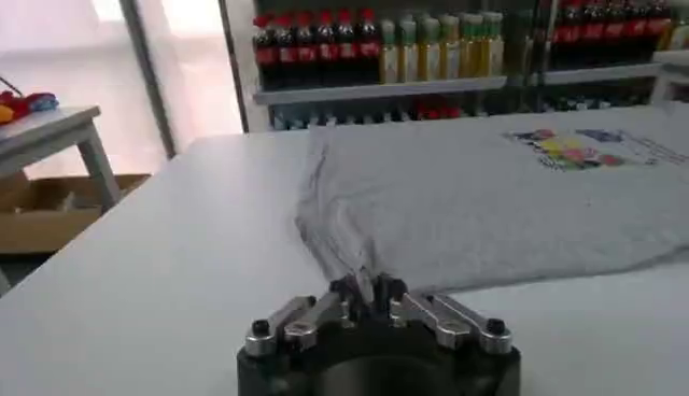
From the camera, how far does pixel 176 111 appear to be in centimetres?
192.7

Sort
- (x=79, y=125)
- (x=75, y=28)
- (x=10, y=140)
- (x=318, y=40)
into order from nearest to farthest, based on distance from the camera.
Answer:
1. (x=10, y=140)
2. (x=79, y=125)
3. (x=318, y=40)
4. (x=75, y=28)

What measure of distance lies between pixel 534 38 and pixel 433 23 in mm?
318

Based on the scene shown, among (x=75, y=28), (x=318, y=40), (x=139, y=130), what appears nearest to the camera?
(x=318, y=40)

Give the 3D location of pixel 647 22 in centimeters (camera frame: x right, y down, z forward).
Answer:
(99.4, -59.4, 116.4)

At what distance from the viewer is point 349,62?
1.212 meters

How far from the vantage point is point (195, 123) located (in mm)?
1962

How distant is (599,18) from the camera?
1151 millimetres

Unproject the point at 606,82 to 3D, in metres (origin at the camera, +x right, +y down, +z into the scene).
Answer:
(0.949, -0.437, 1.279)

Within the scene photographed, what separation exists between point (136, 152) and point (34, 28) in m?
0.708

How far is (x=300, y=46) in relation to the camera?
1185mm

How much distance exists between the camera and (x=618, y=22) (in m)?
1.158

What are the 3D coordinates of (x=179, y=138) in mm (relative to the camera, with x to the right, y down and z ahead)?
(-940, -363, 2000)

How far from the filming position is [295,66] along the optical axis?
1.212 meters

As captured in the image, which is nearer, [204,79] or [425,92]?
[425,92]

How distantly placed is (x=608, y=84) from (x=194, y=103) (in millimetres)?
1884

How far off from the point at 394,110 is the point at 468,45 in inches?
12.94

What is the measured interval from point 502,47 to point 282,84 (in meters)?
0.771

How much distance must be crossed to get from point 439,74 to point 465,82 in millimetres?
93

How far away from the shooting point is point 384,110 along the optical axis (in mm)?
1330

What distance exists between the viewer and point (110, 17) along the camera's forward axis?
1.701 m

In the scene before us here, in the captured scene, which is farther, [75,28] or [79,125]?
[75,28]

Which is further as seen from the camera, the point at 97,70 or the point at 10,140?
the point at 97,70
